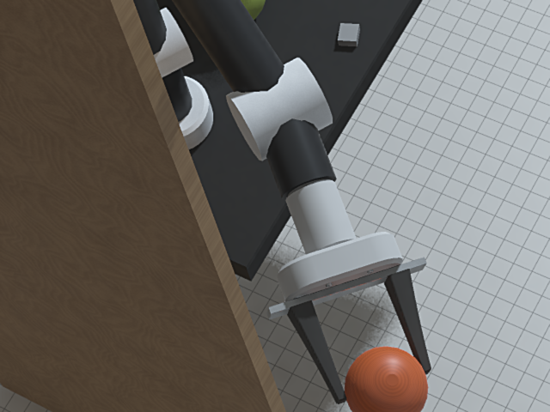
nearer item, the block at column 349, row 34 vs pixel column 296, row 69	Pixel column 296, row 69
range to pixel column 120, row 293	1.8 m
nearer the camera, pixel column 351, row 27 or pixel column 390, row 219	Pixel column 351, row 27
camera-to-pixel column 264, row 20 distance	1.8 m
